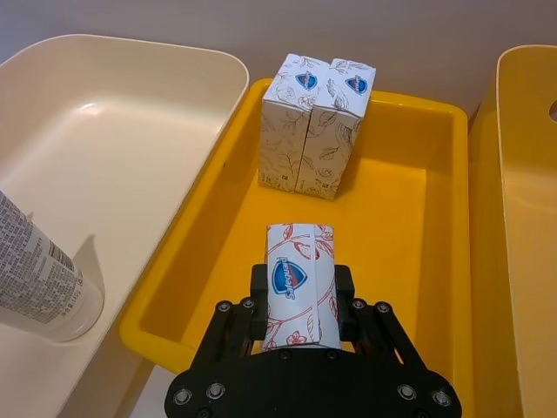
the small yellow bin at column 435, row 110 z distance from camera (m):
0.275
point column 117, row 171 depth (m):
0.344
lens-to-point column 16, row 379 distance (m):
0.234
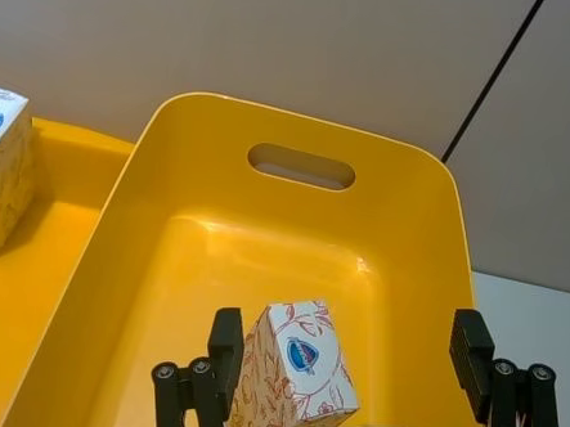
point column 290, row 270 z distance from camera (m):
0.405
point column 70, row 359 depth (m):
0.251
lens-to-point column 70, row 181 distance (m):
0.378
